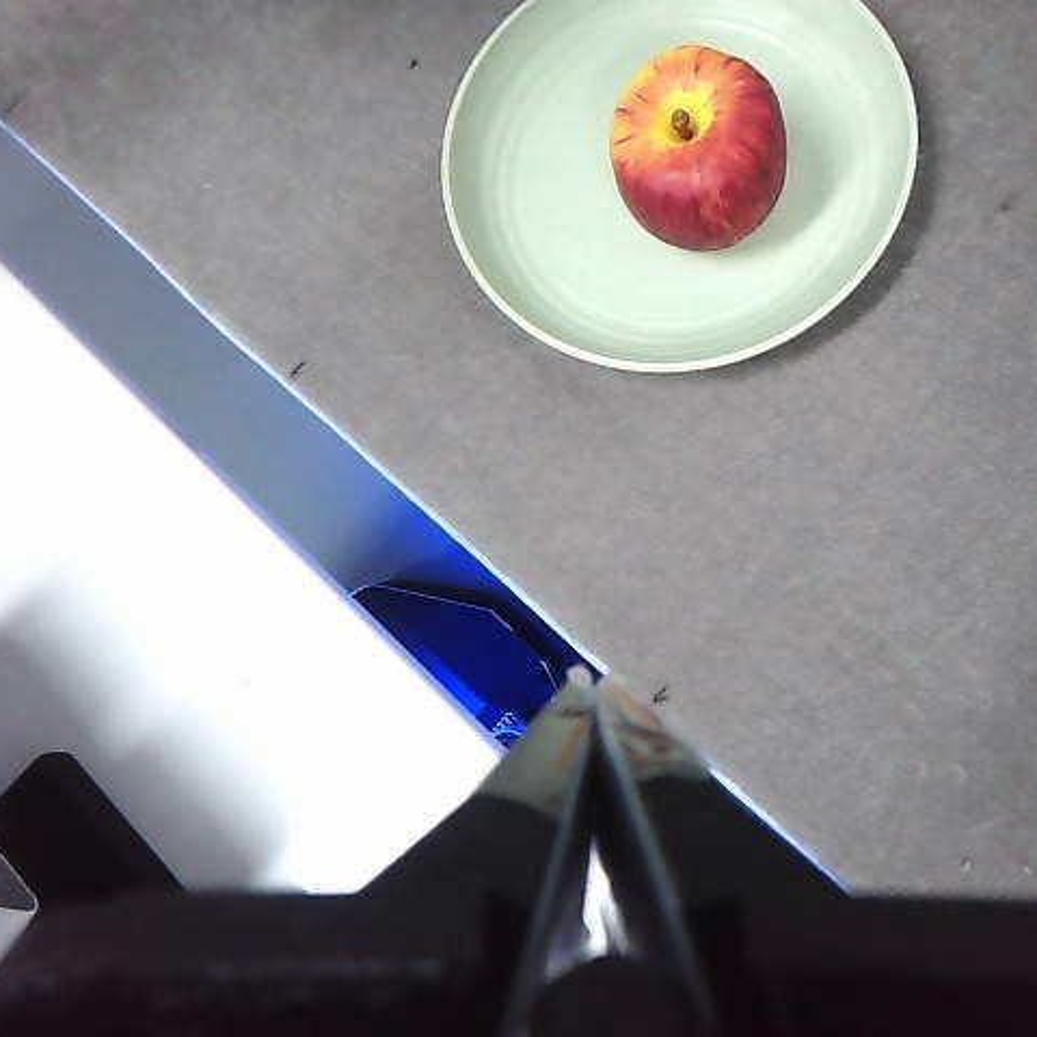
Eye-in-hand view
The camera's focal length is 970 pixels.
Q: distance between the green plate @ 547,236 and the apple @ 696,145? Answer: ~3.7 inches.
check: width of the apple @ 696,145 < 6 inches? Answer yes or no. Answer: Yes.
